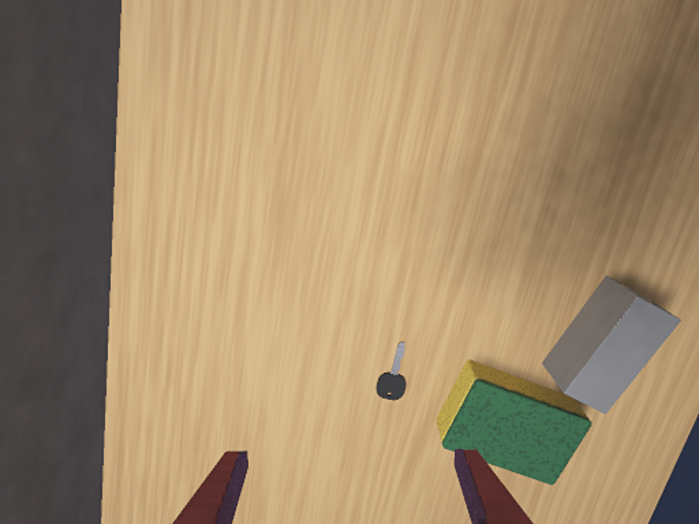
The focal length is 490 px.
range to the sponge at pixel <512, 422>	15.9 inches
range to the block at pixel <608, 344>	14.6 inches
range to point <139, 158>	15.0 inches
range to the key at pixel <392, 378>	17.0 inches
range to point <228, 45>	14.0 inches
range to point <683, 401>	17.3 inches
